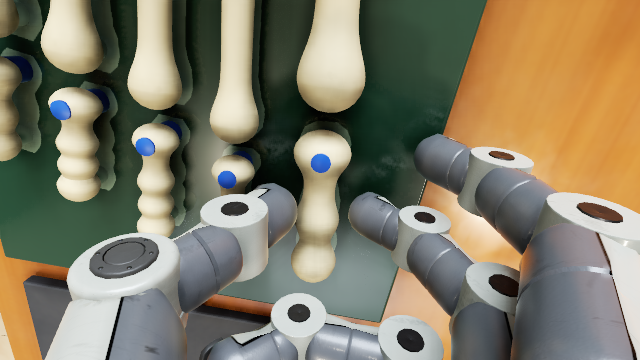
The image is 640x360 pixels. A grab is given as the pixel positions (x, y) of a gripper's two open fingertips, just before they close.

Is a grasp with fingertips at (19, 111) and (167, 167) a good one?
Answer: No

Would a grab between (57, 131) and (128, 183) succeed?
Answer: Yes

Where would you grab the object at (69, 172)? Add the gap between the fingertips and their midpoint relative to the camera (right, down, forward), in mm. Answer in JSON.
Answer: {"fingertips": [[56, 131], [129, 149]], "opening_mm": 36, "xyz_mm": [-112, -20, 164]}

